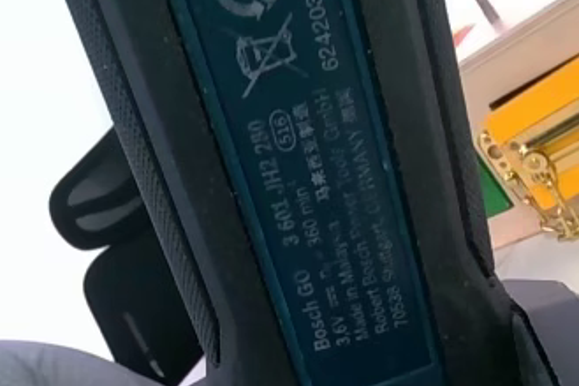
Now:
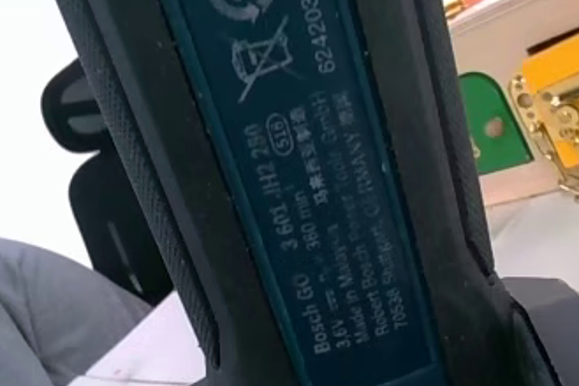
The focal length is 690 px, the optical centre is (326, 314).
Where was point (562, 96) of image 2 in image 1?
[528, 143]
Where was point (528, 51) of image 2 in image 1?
[491, 107]
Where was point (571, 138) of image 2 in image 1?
[543, 182]
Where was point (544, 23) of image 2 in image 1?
[502, 79]
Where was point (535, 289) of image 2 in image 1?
on the gripper
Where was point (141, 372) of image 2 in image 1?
out of view
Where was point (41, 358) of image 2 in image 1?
out of view
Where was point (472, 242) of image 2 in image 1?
on the gripper
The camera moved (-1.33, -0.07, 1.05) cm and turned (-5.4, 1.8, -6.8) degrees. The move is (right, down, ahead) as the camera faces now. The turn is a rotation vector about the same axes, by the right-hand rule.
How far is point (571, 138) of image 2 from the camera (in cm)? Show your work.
In image 1: (543, 182)
Lens distortion: small
Without the rotation = (543, 182) rotated by (5.4, -1.8, 6.8) degrees = (542, 141)
Disparity in x = 542 - 571 = -29 px
Pixels from centre = 542 - 326 = 216 px
Depth = (focal length * move right - pixels from centre * move ahead) / disparity = (690 * (-1.33) - 216 * 1.05) / (-29) = (-917.7 - 226.8) / (-29) = -1144.5 / (-29) = 39.5 cm
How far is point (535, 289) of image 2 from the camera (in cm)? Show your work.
In image 1: it moves with the camera, so can't triangulate
Depth by eye ≈ 8.0 cm
